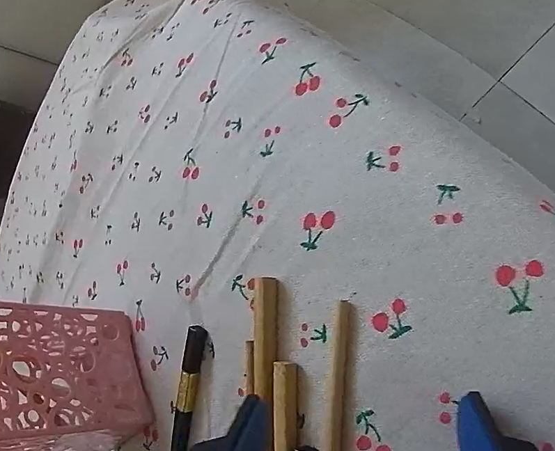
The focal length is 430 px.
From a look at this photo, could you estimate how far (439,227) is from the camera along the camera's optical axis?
126 millimetres

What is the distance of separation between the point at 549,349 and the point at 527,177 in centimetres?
5.8

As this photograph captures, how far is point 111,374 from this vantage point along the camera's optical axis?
0.206 m

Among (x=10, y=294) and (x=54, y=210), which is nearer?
(x=54, y=210)

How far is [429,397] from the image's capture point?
11.8 centimetres

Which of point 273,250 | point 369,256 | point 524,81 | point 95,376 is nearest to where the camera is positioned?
point 369,256

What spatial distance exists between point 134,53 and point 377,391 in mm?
296

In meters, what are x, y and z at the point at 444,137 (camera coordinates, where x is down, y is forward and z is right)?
(-0.031, 0.135, 0.054)

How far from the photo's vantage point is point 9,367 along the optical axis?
0.537 feet

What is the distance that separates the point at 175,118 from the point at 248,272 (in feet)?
0.367

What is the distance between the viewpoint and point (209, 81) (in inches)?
8.83

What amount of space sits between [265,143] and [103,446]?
0.192 metres

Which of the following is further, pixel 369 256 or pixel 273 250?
pixel 273 250

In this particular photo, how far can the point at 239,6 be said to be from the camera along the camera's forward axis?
0.771ft

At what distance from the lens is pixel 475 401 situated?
96 mm

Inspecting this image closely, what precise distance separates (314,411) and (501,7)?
458mm

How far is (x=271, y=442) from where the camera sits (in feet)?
0.501

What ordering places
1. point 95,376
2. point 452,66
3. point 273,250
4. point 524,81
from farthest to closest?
1. point 452,66
2. point 524,81
3. point 95,376
4. point 273,250

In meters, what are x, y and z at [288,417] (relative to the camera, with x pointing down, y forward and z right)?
(0.070, 0.147, 0.002)

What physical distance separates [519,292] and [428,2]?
464 millimetres

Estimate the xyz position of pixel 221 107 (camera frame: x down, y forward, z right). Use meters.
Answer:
(-0.060, 0.211, -0.029)

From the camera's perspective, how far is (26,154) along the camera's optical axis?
0.451m

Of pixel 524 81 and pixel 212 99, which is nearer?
pixel 212 99
